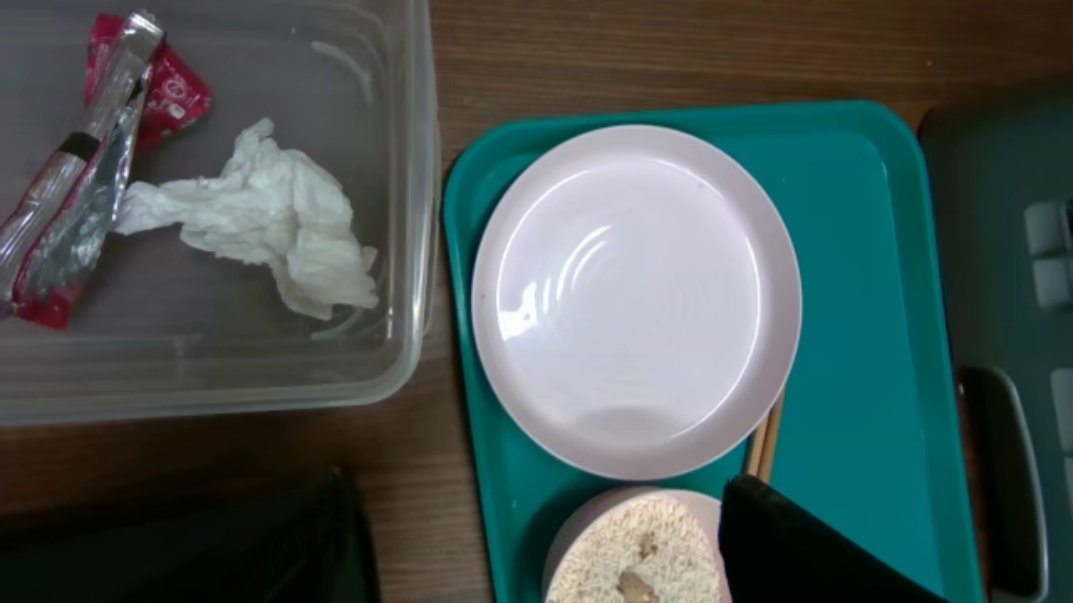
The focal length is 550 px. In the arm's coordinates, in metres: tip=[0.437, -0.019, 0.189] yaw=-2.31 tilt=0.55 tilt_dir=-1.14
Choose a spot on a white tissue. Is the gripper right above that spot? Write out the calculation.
White tissue: at (265, 215)
Spot straight below the gripper: (447, 384)
Error right in the picture ≈ -0.080 m
Error up in the picture ≈ 0.076 m
Picture right, in the arm's axes = (cos(yaw), sin(yaw)) = (cos(-2.31), sin(-2.31)) = (-0.674, -0.739)
Picture up, in the arm's axes = (-sin(yaw), cos(yaw)) = (0.739, -0.674)
Move = error right * picture right + error up * picture up = -0.080 * (-0.674, -0.739) + 0.076 * (0.739, -0.674) = (0.110, 0.008) m
New position = tip + move = (0.437, -0.019) + (0.110, 0.008) = (0.547, -0.011) m
Distance to move = sqrt(0.110^2 + 0.008^2) = 0.110 m
Lined up (within 0.02 m)? 0.110 >= 0.02, so no
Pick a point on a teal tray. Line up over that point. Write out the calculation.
Teal tray: at (869, 463)
Spot straight below the gripper: (447, 384)
Error right in the picture ≈ 0.264 m
Error up in the picture ≈ -0.053 m
Picture right, in the arm's axes = (cos(yaw), sin(yaw)) = (cos(-2.31), sin(-2.31)) = (-0.674, -0.739)
Picture up, in the arm's axes = (-sin(yaw), cos(yaw)) = (0.739, -0.674)
Move = error right * picture right + error up * picture up = 0.264 * (-0.674, -0.739) + (-0.053) * (0.739, -0.674) = (-0.217, -0.159) m
New position = tip + move = (0.437, -0.019) + (-0.217, -0.159) = (0.220, -0.178) m
Distance to move = sqrt((-0.217)^2 + (-0.159)^2) = 0.269 m
Lined up before moving (within 0.02 m)? 0.269 >= 0.02, so no
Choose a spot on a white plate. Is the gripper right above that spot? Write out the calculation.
White plate: at (639, 282)
Spot straight below the gripper: (447, 384)
Error right in the picture ≈ 0.103 m
Error up in the picture ≈ 0.056 m
Picture right, in the arm's axes = (cos(yaw), sin(yaw)) = (cos(-2.31), sin(-2.31)) = (-0.674, -0.739)
Picture up, in the arm's axes = (-sin(yaw), cos(yaw)) = (0.739, -0.674)
Move = error right * picture right + error up * picture up = 0.103 * (-0.674, -0.739) + 0.056 * (0.739, -0.674) = (-0.028, -0.114) m
New position = tip + move = (0.437, -0.019) + (-0.028, -0.114) = (0.409, -0.133) m
Distance to move = sqrt((-0.028)^2 + (-0.114)^2) = 0.117 m
Lined up (within 0.02 m)? 0.117 >= 0.02, so no
